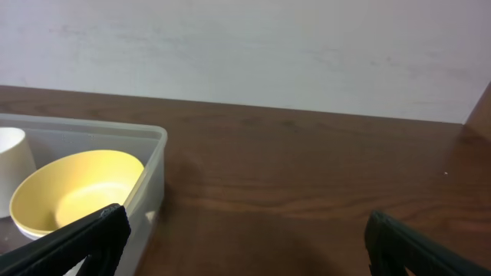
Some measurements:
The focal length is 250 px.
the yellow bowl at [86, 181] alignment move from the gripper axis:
left by 18.4 centimetres; down by 9.6 centimetres
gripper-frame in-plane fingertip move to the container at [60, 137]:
left by 22.1 centimetres; down by 5.2 centimetres
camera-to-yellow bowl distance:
28.8 centimetres
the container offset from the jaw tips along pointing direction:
19.6 centimetres
